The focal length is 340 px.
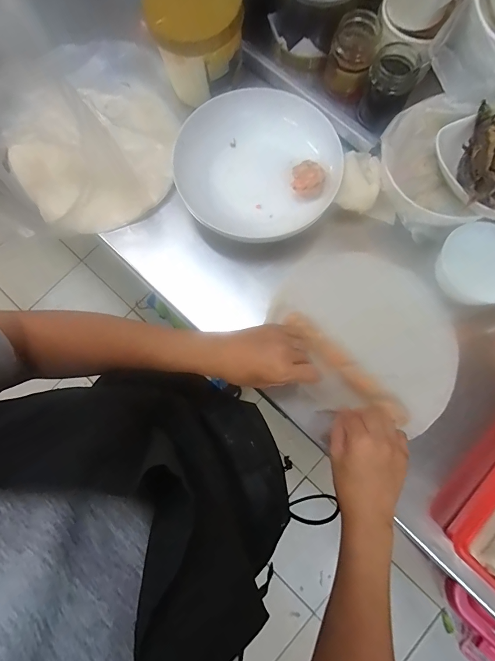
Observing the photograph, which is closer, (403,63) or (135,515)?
(135,515)

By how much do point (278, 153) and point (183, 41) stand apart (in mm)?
174

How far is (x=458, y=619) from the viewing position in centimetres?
65.3

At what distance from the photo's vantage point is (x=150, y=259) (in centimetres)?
47.7

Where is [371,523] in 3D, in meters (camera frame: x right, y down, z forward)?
(0.118, 0.185, 0.325)

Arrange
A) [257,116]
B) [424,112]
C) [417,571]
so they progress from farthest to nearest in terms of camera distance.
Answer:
[417,571] → [257,116] → [424,112]

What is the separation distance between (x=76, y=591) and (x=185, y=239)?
39.8cm

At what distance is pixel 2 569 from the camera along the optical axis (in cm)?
16.9

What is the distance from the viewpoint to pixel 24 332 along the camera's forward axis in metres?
0.315

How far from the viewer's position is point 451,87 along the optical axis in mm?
415

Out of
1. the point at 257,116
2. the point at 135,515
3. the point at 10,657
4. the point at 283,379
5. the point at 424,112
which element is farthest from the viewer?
the point at 257,116

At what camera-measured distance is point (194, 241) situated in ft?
1.565

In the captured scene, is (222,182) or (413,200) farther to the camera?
(222,182)

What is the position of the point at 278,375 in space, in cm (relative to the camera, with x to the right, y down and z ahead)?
(3.2, 4.6, 35.2)

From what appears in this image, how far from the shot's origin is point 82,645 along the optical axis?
169mm

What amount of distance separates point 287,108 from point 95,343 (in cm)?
41.0

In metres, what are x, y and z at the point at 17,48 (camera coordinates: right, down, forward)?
(-0.690, -0.847, 1.020)

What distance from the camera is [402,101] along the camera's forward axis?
0.481m

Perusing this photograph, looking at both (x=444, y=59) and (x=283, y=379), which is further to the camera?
(x=444, y=59)

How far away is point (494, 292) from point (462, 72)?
10.45 inches

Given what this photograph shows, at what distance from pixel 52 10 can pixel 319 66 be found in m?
0.838

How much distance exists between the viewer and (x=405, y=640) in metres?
1.075

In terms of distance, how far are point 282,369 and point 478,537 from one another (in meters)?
0.270
